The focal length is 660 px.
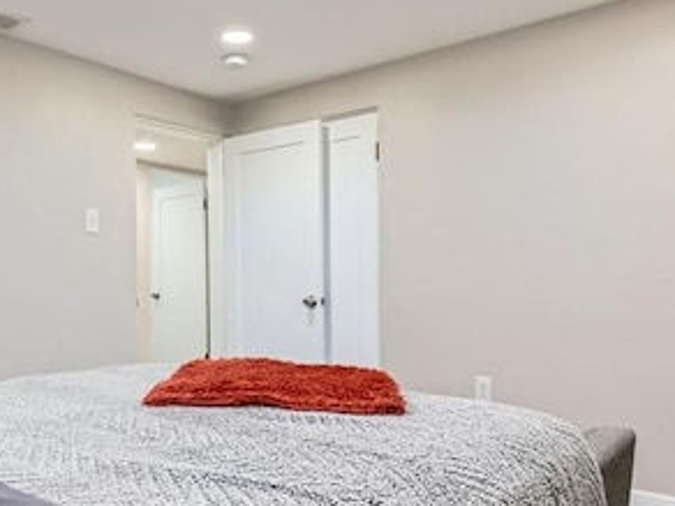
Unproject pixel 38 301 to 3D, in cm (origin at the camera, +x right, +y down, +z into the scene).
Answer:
(-146, 24, 302)

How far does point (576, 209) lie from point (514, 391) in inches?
34.8

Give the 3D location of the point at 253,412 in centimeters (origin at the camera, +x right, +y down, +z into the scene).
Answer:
(-21, 38, 154)

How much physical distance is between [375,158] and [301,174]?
1.52ft

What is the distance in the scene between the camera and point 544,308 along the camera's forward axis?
3.17 meters

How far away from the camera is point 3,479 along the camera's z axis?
95 cm

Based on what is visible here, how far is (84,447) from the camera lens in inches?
45.8

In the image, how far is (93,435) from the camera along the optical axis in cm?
126

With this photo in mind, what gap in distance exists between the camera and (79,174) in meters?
3.27

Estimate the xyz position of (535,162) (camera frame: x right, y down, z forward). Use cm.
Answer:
(89, -41, 323)

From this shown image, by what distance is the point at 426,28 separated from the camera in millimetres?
3189

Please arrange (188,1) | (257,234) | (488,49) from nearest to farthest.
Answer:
(188,1) < (488,49) < (257,234)

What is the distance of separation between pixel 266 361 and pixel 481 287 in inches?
63.1

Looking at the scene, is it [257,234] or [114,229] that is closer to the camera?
[114,229]

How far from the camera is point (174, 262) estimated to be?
18.1 ft

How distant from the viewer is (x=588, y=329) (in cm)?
307

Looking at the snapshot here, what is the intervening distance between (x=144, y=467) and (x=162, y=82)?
10.3ft

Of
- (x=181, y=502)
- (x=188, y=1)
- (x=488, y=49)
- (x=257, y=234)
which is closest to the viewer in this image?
(x=181, y=502)

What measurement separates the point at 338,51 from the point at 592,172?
52.8 inches

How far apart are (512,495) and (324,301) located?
2740 mm

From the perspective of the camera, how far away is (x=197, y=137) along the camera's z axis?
411 centimetres

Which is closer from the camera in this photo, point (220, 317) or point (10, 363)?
point (10, 363)

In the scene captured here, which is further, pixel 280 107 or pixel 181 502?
pixel 280 107
